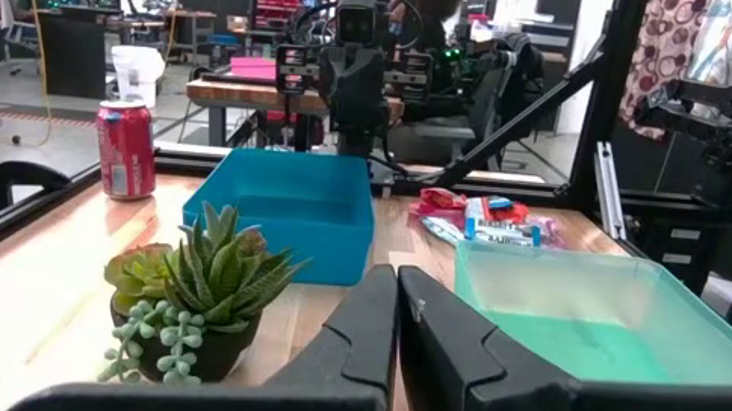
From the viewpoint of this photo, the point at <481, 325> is 0.08 m away.
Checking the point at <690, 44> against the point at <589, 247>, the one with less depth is the point at <589, 247>.
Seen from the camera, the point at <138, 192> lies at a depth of 0.64 m.
